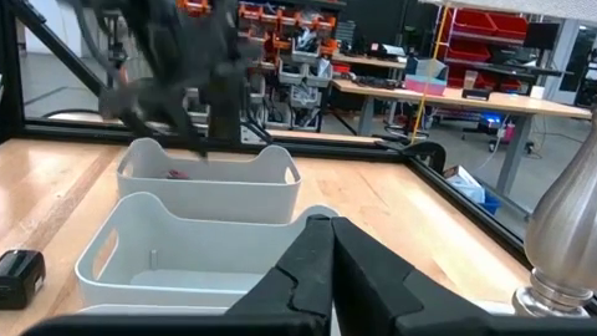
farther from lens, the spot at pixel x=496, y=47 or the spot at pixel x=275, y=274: The spot at pixel x=496, y=47
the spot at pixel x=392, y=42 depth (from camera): 3.70 metres
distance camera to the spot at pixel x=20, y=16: 0.58 metres
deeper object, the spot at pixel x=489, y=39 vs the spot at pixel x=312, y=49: The spot at pixel x=489, y=39
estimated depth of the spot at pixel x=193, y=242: 0.37 metres
